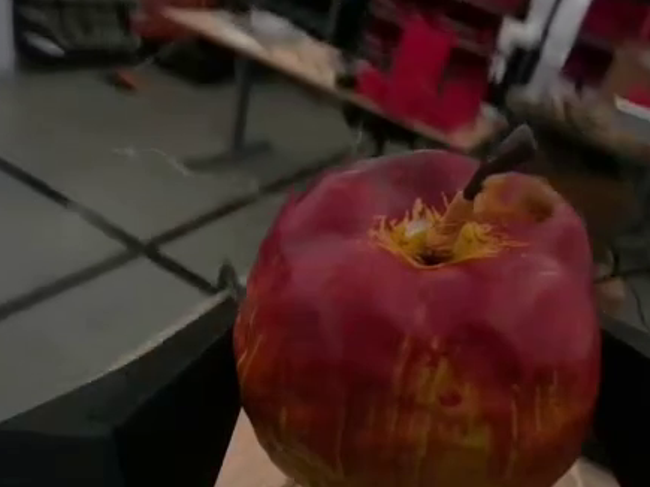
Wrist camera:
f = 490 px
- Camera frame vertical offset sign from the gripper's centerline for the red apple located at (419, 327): up
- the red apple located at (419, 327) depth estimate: 3.2 in
